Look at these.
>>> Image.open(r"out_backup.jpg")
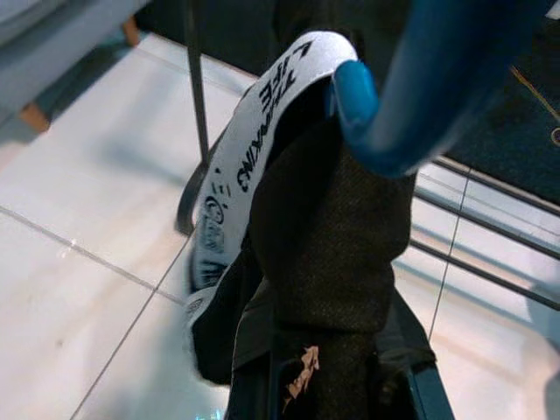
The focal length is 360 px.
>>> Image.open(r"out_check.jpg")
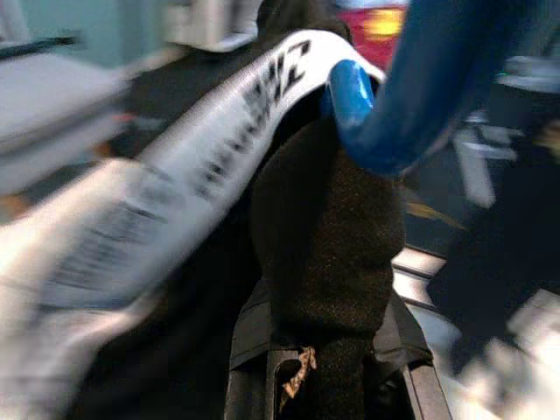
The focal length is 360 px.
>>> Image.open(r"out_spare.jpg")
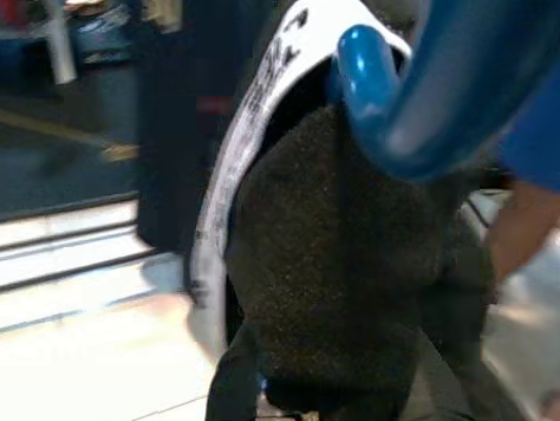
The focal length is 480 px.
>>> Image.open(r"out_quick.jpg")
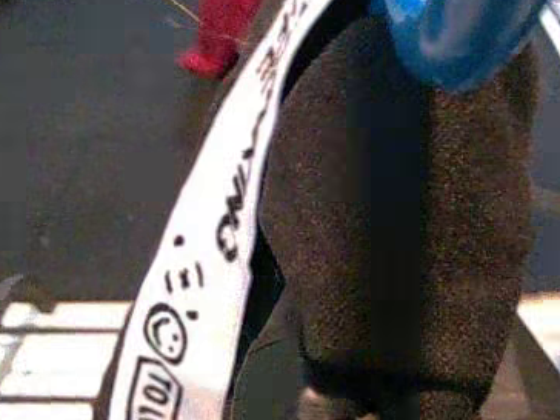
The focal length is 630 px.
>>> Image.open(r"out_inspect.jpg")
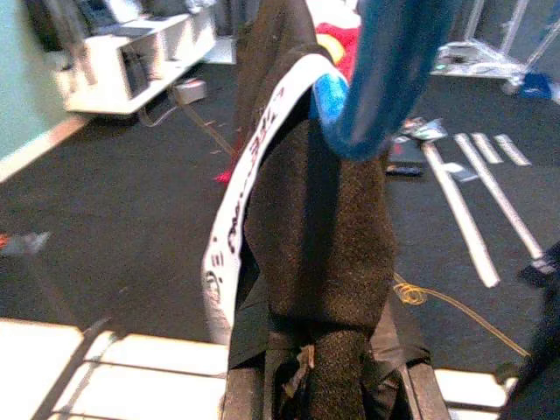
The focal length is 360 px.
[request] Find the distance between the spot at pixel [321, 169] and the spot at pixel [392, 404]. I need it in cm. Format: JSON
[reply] {"value_cm": 4.4}
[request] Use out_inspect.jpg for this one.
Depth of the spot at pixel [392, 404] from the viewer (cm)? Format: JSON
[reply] {"value_cm": 6.1}
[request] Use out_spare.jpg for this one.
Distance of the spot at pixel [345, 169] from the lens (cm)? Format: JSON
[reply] {"value_cm": 6.6}
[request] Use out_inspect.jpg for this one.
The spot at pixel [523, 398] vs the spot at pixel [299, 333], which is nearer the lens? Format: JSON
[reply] {"value": "spot at pixel [299, 333]"}
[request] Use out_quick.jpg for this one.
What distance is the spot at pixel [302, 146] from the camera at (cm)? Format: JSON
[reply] {"value_cm": 7.1}
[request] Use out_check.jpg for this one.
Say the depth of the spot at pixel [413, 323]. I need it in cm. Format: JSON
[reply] {"value_cm": 7.4}
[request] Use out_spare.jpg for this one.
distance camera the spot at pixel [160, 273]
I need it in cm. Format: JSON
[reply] {"value_cm": 111.1}
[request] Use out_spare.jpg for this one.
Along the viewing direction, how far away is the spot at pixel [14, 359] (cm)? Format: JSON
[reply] {"value_cm": 90.2}
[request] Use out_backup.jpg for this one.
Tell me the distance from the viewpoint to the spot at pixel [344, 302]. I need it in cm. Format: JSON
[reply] {"value_cm": 6.3}
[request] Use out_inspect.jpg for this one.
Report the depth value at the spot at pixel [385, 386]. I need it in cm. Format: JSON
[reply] {"value_cm": 6.2}
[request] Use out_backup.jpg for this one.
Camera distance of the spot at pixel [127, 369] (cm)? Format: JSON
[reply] {"value_cm": 61.5}
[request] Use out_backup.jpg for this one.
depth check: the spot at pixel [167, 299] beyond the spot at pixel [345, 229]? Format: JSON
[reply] {"value": true}
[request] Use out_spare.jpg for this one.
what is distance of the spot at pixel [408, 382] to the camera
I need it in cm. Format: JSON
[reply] {"value_cm": 7.1}
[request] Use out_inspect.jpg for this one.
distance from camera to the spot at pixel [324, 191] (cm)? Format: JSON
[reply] {"value_cm": 6.8}
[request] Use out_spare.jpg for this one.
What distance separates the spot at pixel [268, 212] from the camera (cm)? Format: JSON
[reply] {"value_cm": 6.9}
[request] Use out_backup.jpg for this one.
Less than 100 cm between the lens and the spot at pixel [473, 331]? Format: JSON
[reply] {"value": true}
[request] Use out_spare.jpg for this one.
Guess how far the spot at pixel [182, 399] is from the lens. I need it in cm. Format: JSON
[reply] {"value_cm": 86.3}
